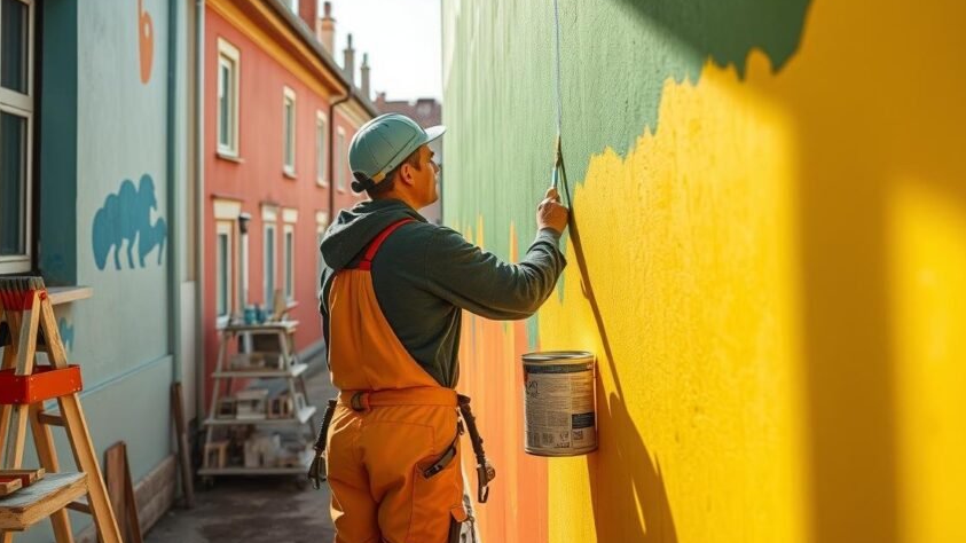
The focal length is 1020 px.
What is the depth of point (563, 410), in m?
2.240
